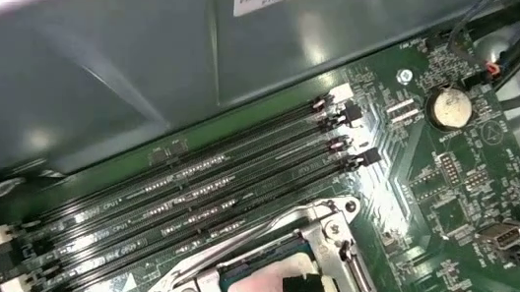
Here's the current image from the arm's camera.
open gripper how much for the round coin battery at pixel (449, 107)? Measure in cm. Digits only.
2.2
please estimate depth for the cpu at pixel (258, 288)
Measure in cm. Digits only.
16.6
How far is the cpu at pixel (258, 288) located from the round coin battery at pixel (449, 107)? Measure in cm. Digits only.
12.3
